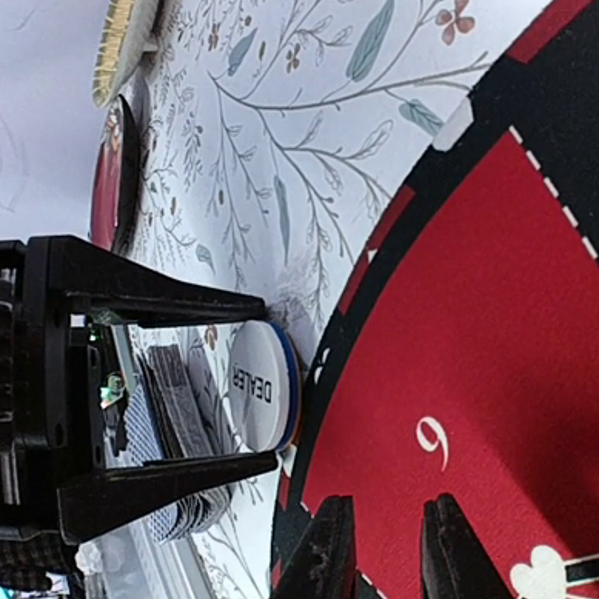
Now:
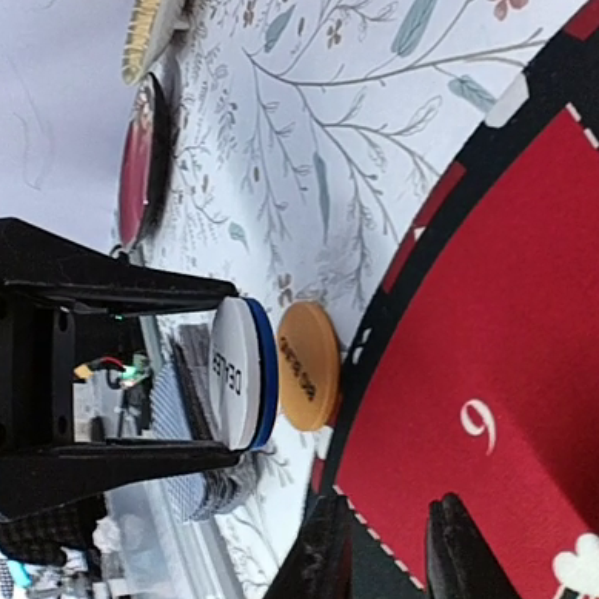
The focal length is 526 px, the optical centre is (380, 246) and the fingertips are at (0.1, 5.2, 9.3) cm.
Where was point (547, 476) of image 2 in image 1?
[500, 490]
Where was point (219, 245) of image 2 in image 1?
[187, 267]
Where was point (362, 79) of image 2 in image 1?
[319, 103]
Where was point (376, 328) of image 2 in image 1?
[334, 348]
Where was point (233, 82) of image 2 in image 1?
[198, 105]
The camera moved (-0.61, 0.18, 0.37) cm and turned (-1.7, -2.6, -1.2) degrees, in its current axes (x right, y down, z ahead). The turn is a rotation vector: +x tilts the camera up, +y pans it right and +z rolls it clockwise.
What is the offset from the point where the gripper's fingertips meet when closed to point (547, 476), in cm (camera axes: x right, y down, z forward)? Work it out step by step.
In image 1: (500, 490)
Lens distortion: too large to triangulate
Depth ≈ 10.3 cm
Right of the camera ≈ 3.6 cm
Down from the camera ≈ 5.0 cm
Offset = (right, down, depth) − fingertips = (3.6, 5.0, 10.3) − (0.1, 5.2, 9.3) = (3.5, -0.2, 1.0) cm
Is that point where the fingertips would close? maybe
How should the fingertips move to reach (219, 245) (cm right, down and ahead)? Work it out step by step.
In image 1: (187, 267)
Lens distortion: small
Corrected for the turn = (187, 267) rotated by (1.7, 2.6, 1.2) degrees = (214, 247)
Disparity in x = 214 − 219 = -5 px, too small to triangulate
Depth ≈ 27.7 cm
Right of the camera ≈ -8.8 cm
Down from the camera ≈ -0.1 cm
Offset = (right, down, depth) − fingertips = (-8.8, -0.1, 27.7) − (0.1, 5.2, 9.3) = (-8.9, -5.3, 18.4) cm
Is that point where the fingertips would close? no
